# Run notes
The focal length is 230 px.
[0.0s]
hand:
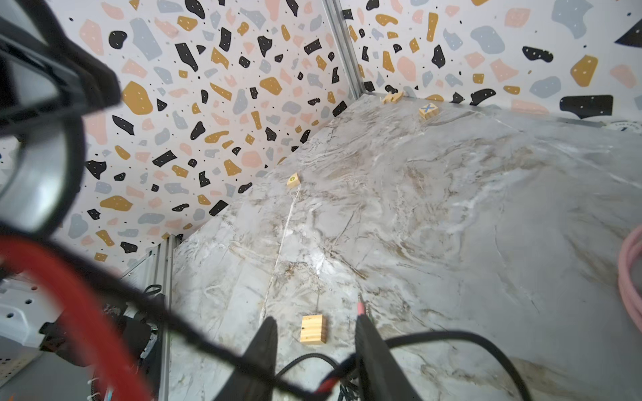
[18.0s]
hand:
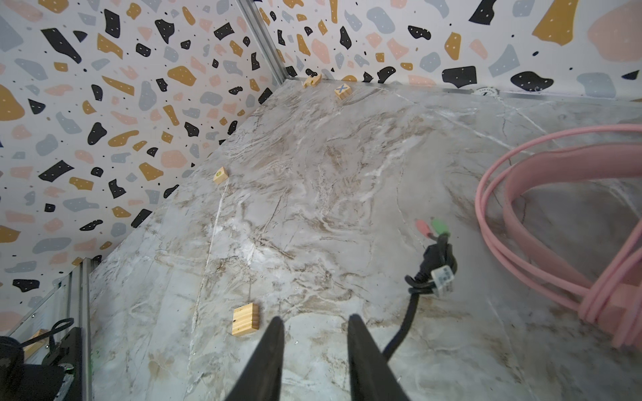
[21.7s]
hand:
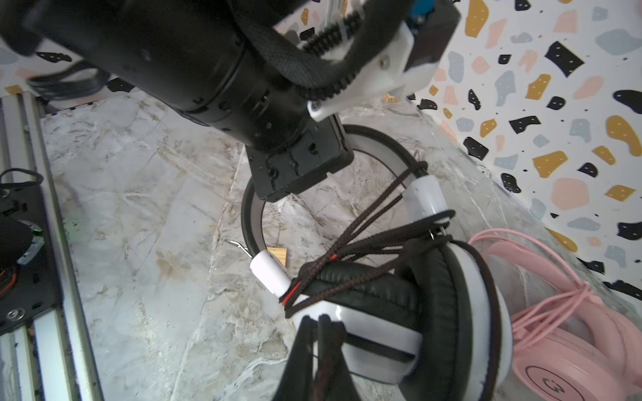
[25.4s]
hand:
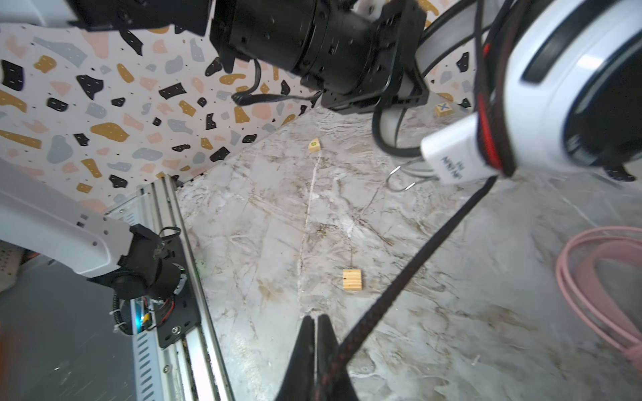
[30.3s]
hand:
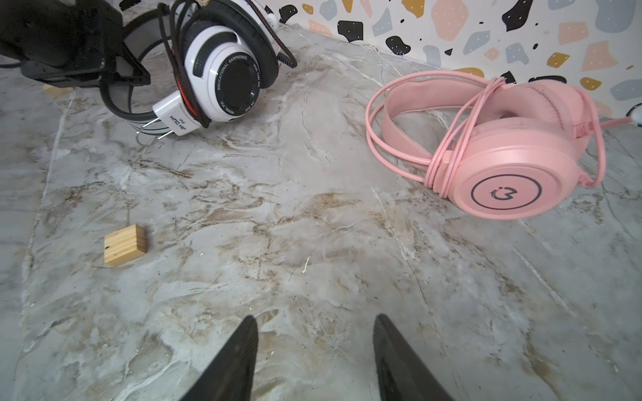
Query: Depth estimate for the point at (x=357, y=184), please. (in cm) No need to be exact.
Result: 28 centimetres, roughly.
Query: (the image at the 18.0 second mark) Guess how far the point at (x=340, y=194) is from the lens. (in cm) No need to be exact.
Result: Maybe 36 centimetres.
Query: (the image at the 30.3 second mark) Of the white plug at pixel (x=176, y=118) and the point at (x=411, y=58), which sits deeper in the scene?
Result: The point at (x=411, y=58) is the more distant one.
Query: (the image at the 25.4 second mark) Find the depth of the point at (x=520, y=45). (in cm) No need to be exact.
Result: Looks like 11 centimetres.
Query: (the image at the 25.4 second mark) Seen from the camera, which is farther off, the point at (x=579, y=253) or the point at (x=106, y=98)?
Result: The point at (x=106, y=98), by depth.
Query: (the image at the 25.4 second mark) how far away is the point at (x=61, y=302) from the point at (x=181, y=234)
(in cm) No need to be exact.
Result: They're about 26 centimetres apart.
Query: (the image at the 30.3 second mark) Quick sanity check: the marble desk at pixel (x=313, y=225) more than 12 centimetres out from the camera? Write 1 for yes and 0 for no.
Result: 1
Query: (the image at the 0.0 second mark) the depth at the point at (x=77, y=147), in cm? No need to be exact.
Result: 12 centimetres, roughly.
